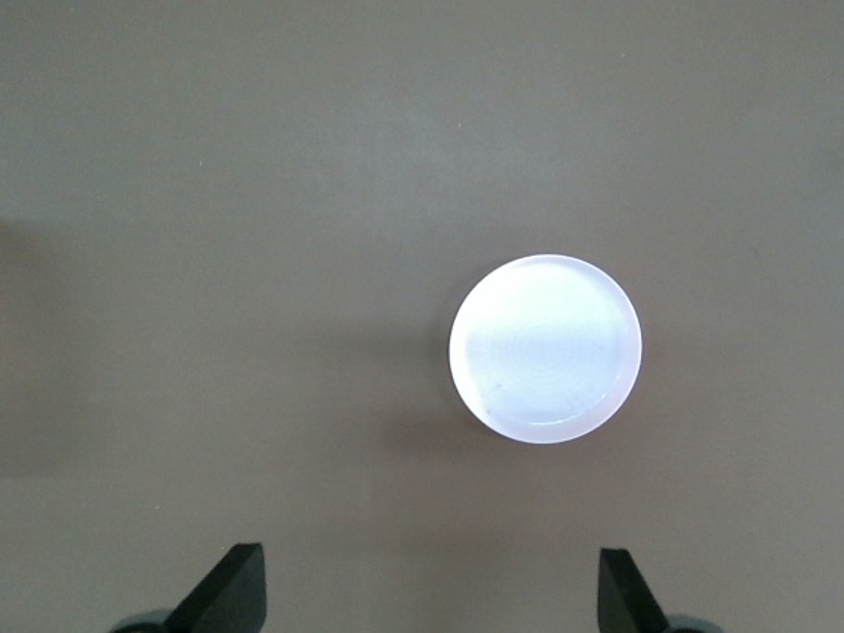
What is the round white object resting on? The round white object is resting on a plain grey-brown surface.
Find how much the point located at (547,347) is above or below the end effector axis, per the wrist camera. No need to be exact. 0.02 m up
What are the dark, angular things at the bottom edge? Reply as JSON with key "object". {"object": "gripper fingers"}
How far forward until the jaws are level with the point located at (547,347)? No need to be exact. about 0.40 m
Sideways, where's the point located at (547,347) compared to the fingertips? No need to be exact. 0.09 m to the right
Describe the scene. A round, shallow white object, like a plate or lid, sits on a plain grey-brown surface. Two dark gripper fingers reach in from the bottom edge. The rest of the surface is empty, with some soft shadows and light reflections.
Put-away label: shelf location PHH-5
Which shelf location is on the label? The shelf location on the label is PHH-5.
